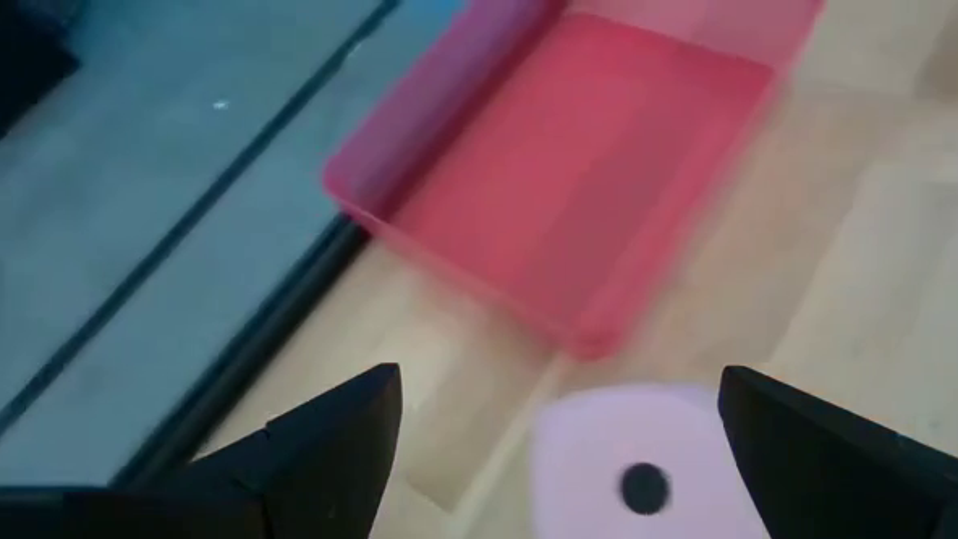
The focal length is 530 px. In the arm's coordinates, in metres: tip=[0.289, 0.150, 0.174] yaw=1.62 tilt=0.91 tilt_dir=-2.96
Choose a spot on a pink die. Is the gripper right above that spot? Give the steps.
Pink die: at (649, 488)
Going straight down, the gripper lands at: (580, 472)
Offset right in the image ~ 0.023 m
Offset up in the image ~ -0.006 m
Image right, in the arm's axes = (cos(yaw), sin(yaw)) = (cos(1.62), sin(1.62)) = (-0.049, 0.999)
Image up, in the arm's axes = (-sin(yaw), cos(yaw)) = (-0.999, -0.049)
Move = offset right * image right + offset up * image up = 0.023 * (-0.049, 0.999) + (-0.006) * (-0.999, -0.049) = (0.005, 0.023) m
New position = tip + move = (0.289, 0.150) + (0.005, 0.023) = (0.294, 0.173) m
Distance to move = sqrt(0.005**2 + 0.023**2) = 0.024 m
Lined up (within 0.02 m)? 0.024 >= 0.02, so no
